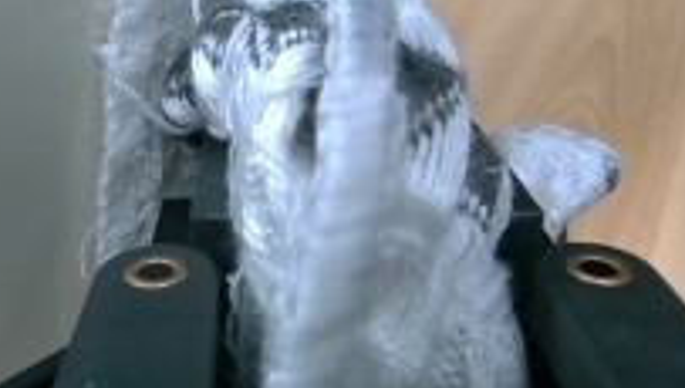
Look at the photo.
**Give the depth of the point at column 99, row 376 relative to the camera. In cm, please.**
6.0cm

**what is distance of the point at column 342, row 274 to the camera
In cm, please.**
6.8cm

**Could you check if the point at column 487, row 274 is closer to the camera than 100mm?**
Yes

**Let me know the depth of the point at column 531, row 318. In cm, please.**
8.0cm

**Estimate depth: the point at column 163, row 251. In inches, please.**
3.1in

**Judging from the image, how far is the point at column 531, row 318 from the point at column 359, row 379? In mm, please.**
22mm

